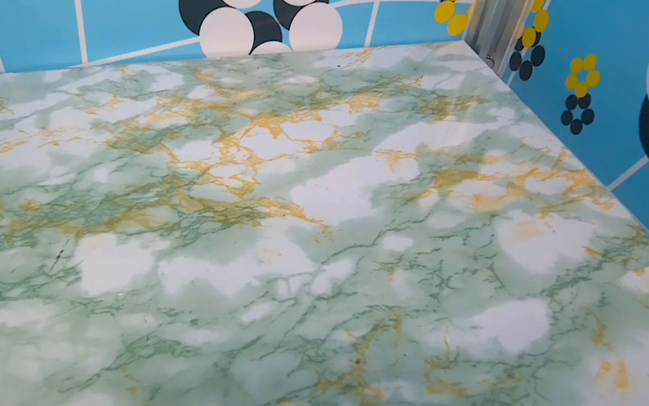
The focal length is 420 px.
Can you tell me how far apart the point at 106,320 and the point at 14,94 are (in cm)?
24.5

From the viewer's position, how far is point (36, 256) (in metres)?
0.21

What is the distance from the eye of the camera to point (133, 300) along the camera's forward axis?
0.668ft

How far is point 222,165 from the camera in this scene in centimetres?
28.7

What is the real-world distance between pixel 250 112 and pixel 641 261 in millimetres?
259

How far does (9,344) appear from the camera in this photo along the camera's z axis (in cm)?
17.6

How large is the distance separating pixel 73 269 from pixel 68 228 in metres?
0.03

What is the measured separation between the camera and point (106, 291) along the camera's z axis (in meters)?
0.20

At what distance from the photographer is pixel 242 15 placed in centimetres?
42.0

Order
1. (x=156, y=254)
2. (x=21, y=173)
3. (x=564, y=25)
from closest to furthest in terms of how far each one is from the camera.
(x=156, y=254) < (x=21, y=173) < (x=564, y=25)

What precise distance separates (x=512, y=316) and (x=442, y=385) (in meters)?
0.06

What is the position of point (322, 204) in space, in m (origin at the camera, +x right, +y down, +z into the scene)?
(-0.004, 0.001, 0.272)

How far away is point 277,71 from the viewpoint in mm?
385

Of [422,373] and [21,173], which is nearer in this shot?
[422,373]

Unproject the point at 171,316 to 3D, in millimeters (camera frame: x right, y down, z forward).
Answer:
(-78, 54, 201)

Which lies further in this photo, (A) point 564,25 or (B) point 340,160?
(A) point 564,25

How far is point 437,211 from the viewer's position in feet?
0.92

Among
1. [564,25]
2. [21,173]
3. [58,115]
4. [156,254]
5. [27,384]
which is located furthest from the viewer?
[564,25]

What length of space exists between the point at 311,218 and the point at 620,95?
27.9 centimetres

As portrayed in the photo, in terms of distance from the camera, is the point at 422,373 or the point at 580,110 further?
the point at 580,110

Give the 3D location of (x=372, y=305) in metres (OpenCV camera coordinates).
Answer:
(0.022, 0.050, 0.225)

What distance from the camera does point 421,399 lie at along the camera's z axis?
0.641 ft

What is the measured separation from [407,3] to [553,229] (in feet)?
0.92
